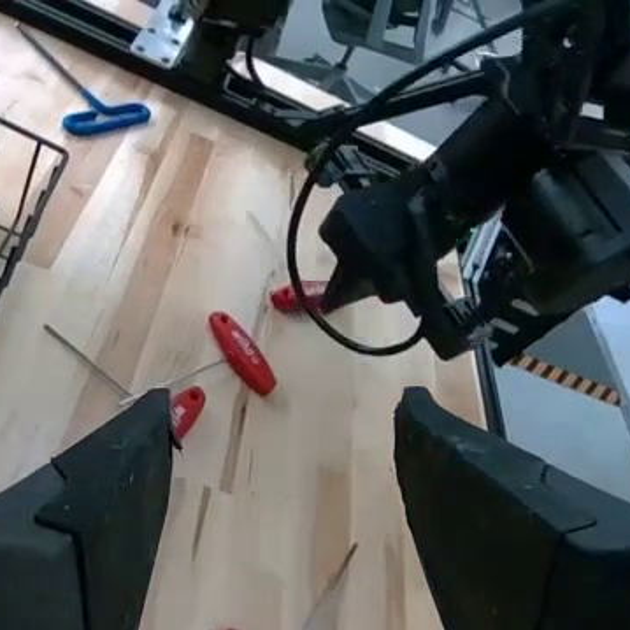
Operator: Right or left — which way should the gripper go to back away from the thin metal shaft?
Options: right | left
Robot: right
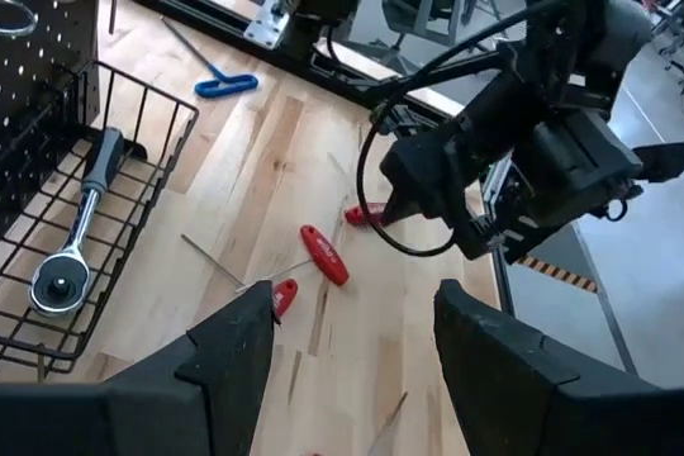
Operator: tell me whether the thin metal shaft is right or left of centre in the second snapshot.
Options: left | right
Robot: left
